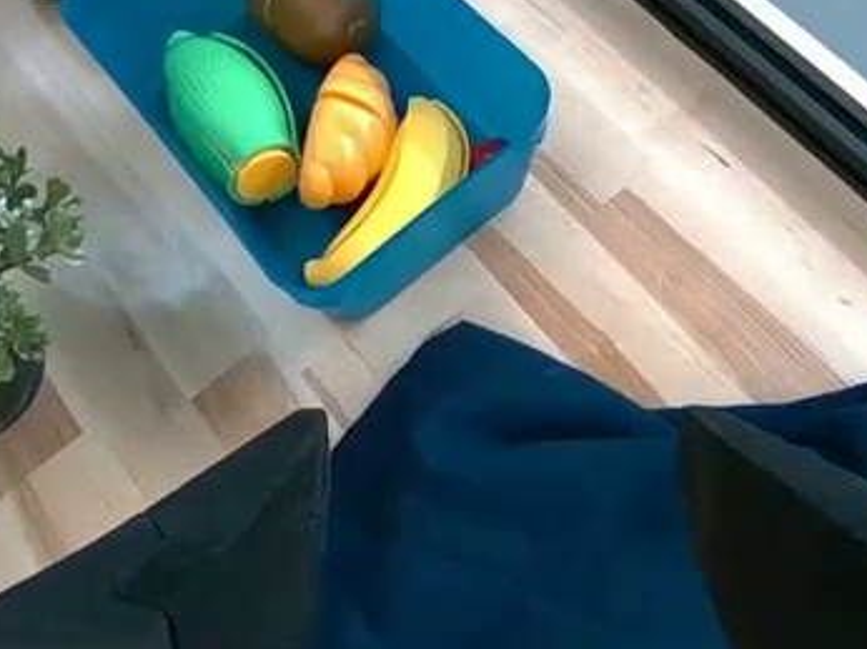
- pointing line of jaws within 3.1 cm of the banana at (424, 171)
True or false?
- true
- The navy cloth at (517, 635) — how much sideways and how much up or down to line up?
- right: 1.8 cm and down: 16.2 cm
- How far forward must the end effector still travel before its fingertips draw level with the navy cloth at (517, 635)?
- 13.9 cm
